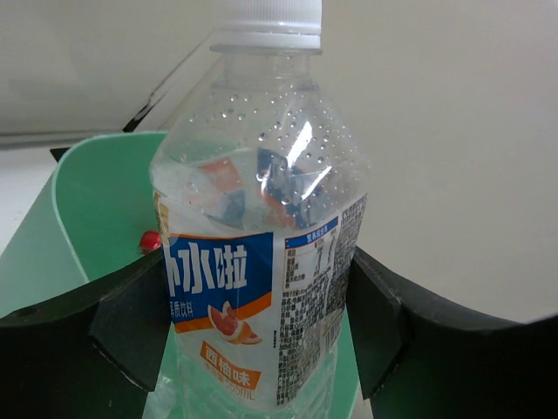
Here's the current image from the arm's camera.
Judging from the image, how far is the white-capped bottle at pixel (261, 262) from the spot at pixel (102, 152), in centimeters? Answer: 14.3
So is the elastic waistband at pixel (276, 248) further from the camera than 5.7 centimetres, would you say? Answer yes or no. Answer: no elastic waistband in this image
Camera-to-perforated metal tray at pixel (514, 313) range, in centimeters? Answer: not in frame
